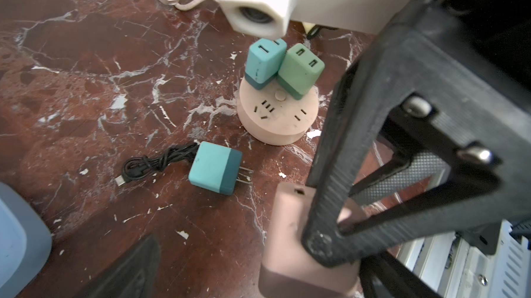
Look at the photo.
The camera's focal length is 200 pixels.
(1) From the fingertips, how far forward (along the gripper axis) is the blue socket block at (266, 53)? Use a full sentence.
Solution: Along the gripper's pointing direction, the blue socket block at (266, 53) lies ahead of the fingertips by 15.9 centimetres.
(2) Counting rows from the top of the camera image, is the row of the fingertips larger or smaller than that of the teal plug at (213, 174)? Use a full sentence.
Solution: The row number is larger for the fingertips.
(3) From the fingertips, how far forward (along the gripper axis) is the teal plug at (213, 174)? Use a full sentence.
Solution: Along the gripper's pointing direction, the teal plug at (213, 174) lies ahead of the fingertips by 9.2 centimetres.
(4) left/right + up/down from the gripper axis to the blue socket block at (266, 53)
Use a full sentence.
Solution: In the gripper's own frame, pointing the fingers straight at the blue socket block at (266, 53) calls for a shift of 1.2 centimetres to the right and 6.4 centimetres up.
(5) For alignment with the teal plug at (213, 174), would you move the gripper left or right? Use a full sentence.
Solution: Relative to the end effector, the teal plug at (213, 174) falls on the left.
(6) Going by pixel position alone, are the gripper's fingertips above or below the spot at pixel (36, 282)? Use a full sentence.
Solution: In the picture, the gripper's fingertips are above the spot at pixel (36, 282).
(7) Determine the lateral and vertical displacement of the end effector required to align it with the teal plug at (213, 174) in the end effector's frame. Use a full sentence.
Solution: The alignment correction needed for the teal plug at (213, 174) in the gripper frame is 4.1 centimetres to the left and 3.2 centimetres down.
